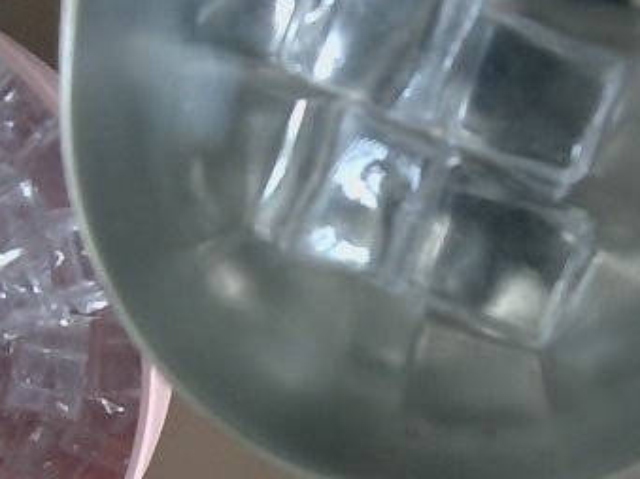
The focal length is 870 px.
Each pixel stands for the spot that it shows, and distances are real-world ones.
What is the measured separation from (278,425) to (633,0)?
0.075 metres

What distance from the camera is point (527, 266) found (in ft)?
0.393

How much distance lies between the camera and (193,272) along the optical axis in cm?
12.0

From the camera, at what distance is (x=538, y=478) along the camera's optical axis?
10.4 centimetres

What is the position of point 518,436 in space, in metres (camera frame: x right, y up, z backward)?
(0.026, -0.025, -0.110)

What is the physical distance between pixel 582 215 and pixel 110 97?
6.6 cm

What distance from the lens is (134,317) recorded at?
0.121 metres

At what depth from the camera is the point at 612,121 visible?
0.122 meters

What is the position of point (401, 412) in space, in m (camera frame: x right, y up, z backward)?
(0.011, -0.023, -0.113)

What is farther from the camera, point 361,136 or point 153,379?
point 153,379

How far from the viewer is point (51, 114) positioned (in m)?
0.233

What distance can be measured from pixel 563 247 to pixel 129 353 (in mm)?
158

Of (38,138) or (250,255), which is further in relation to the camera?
(38,138)

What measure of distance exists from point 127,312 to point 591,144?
6.8cm

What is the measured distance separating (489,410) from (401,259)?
0.078 feet

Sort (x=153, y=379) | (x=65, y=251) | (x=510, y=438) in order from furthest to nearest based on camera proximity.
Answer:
(x=65, y=251) → (x=153, y=379) → (x=510, y=438)

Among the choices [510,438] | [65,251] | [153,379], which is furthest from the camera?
[65,251]

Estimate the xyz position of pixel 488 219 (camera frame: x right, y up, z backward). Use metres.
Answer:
(0.023, 0.003, -0.120)

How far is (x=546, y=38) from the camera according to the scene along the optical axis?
120mm

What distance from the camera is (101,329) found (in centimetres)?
25.3

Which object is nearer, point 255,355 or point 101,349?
point 255,355

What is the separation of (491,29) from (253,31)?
0.032 metres

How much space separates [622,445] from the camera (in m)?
0.113
